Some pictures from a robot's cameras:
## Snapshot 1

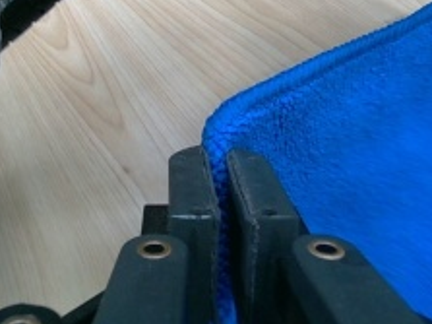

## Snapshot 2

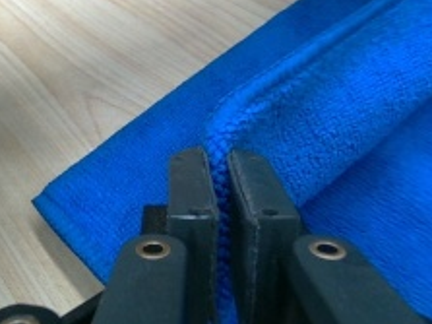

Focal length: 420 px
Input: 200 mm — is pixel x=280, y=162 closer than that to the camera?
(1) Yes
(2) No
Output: 1
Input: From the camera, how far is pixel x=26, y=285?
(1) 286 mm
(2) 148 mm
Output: 2
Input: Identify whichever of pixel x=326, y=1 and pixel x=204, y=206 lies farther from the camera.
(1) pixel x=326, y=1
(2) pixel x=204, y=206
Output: 1
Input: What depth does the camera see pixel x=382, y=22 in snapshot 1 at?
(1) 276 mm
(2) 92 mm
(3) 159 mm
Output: 1
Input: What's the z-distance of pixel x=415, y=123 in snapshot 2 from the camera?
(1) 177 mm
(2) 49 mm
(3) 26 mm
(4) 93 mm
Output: 1
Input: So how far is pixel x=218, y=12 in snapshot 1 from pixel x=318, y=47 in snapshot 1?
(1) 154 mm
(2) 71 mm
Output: 2
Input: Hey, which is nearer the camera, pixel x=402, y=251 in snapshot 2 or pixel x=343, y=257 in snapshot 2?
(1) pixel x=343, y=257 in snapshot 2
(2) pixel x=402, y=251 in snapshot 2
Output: 1
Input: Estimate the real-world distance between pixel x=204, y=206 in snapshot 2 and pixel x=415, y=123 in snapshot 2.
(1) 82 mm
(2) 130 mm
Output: 2
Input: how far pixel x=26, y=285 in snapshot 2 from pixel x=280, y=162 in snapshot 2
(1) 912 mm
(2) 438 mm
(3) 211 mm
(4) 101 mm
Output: 4
